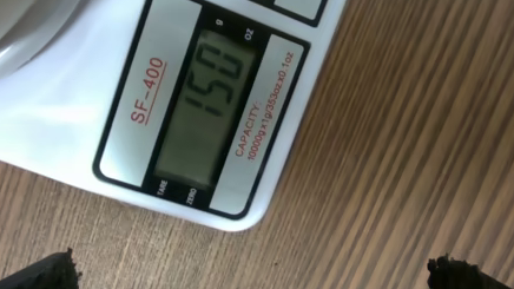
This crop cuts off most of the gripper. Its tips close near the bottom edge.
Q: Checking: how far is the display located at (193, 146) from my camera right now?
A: 5.2 inches
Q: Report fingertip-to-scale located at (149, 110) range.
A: 2.6 inches
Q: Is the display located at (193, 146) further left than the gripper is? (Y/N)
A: Y
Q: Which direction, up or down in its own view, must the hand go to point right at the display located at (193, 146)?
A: up
